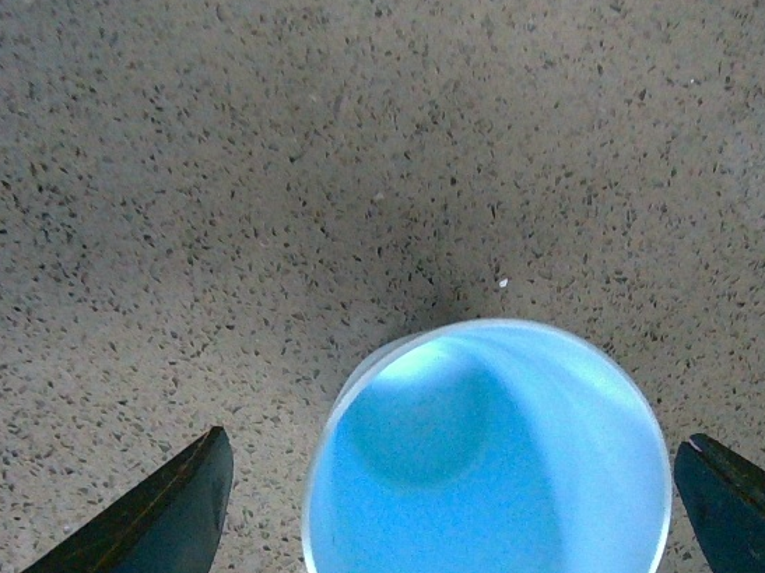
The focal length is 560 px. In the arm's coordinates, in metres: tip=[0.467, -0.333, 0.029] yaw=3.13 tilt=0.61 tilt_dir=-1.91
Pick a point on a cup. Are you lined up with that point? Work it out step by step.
Cup: at (491, 487)
Going straight down, the gripper lands at: (363, 407)
Offset right in the picture ≈ 0.038 m
Offset up in the picture ≈ -0.024 m
Picture right, in the arm's axes = (cos(yaw), sin(yaw)) = (cos(3.13), sin(3.13)) = (-1.000, 0.012)
Picture up, in the arm's axes = (-sin(yaw), cos(yaw)) = (-0.012, -1.000)
Move = offset right × picture right + offset up × picture up = 0.038 × (-1.000, 0.012) + (-0.024) × (-0.012, -1.000) = (-0.038, 0.024) m
Target = tip + move = (0.467, -0.333) + (-0.038, 0.024) = (0.429, -0.309) m
Length of the move = √((-0.038)² + 0.024²) = 0.045 m
Lined up (within 0.02 m)? 0.045 ≥ 0.02, so no
